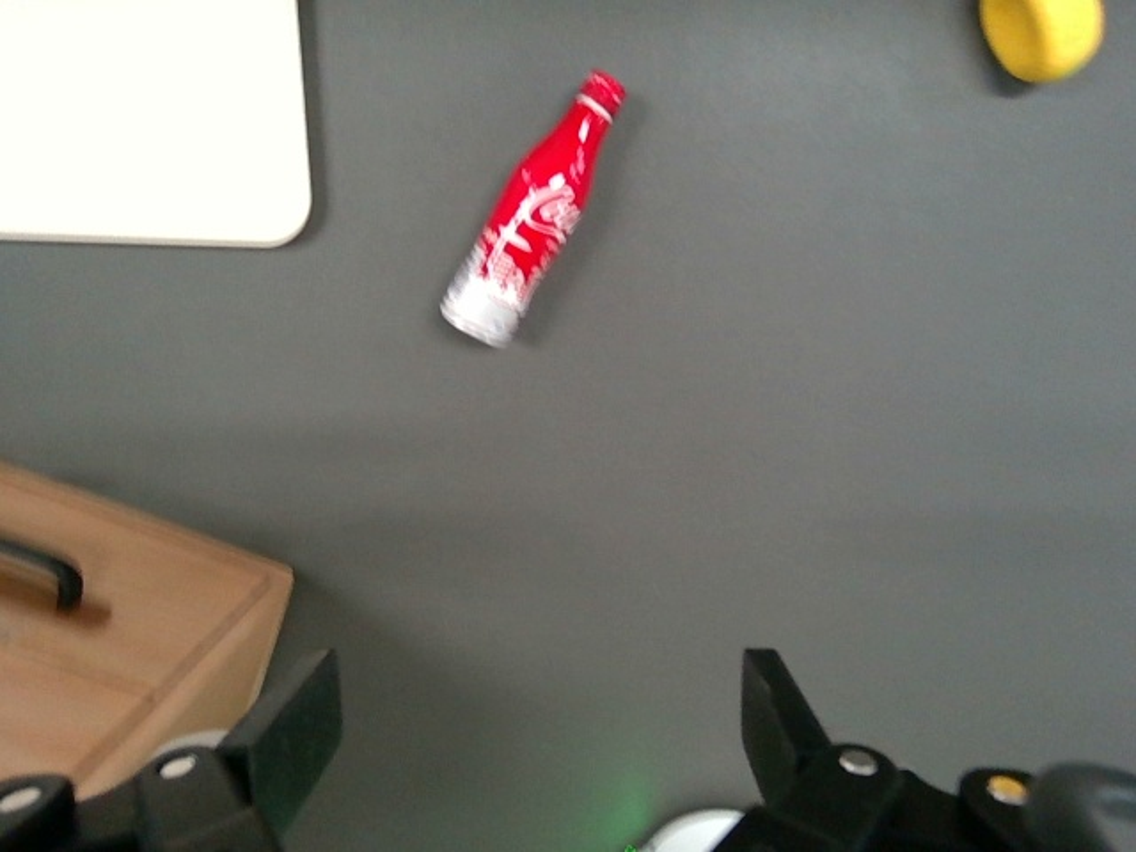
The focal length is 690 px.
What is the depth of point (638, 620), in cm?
58.0
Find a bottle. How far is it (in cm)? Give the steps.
Pixel: (535, 213)
Edges: (466, 336), (613, 78)
Size in the image = sqrt((613 - 466)^2 + (336 - 78)^2) = 297 px
True size ≈ 19.2 cm
Distance from the camera = focal length * true size / size in the image = 690 * 19.2 / 297 = 44.6 cm
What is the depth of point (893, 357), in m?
0.52
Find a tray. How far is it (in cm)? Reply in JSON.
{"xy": [142, 125], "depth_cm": 47.1}
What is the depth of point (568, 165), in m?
0.44
